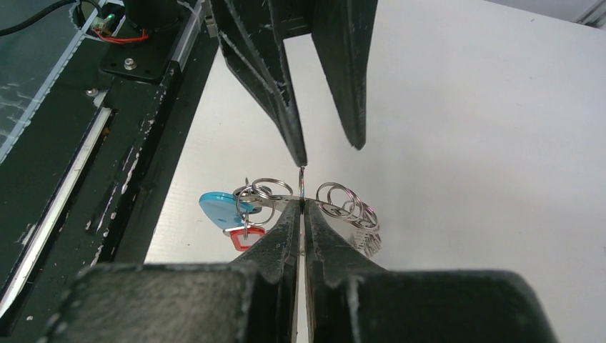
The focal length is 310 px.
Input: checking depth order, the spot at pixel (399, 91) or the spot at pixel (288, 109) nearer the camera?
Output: The spot at pixel (288, 109).
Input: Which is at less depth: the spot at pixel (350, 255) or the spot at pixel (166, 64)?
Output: The spot at pixel (350, 255).
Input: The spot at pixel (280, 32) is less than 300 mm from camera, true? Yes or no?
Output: Yes.
